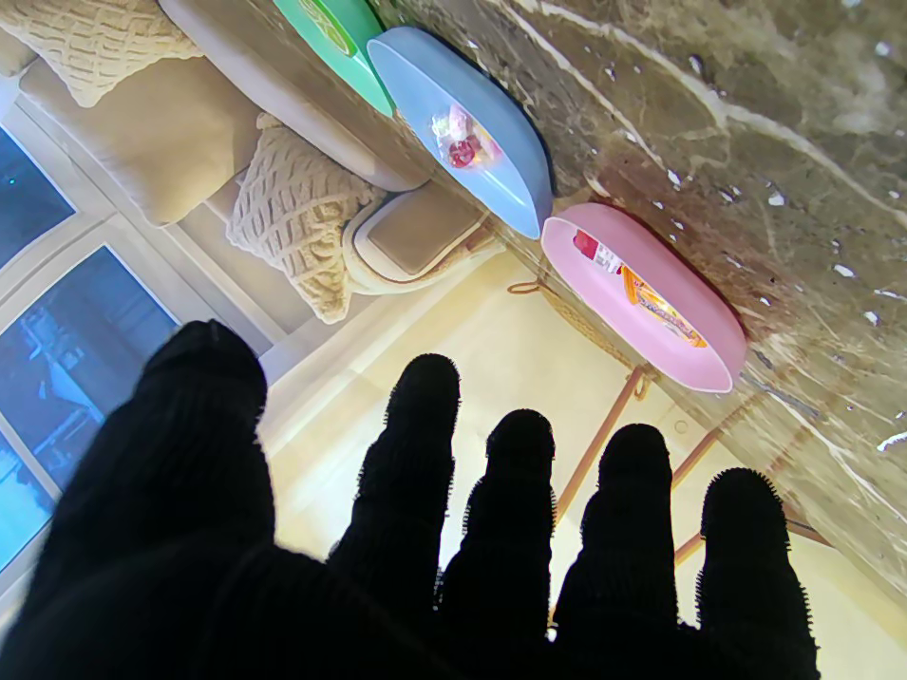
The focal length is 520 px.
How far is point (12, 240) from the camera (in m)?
0.610
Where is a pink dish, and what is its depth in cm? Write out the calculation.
Position in the image: (688, 297)
Endpoints: (560, 212), (735, 377)
Span in pixels = sqrt((735 - 560)^2 + (377 - 212)^2) = 241 px
Physical span ≈ 11.7 cm
Depth = focal length * physical span / span in pixels = 520 * 11.7 / 241 = 25.2 cm
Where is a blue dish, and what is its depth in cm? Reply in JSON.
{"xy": [430, 79], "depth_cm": 25.0}
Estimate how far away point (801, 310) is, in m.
0.198
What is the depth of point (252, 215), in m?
0.614
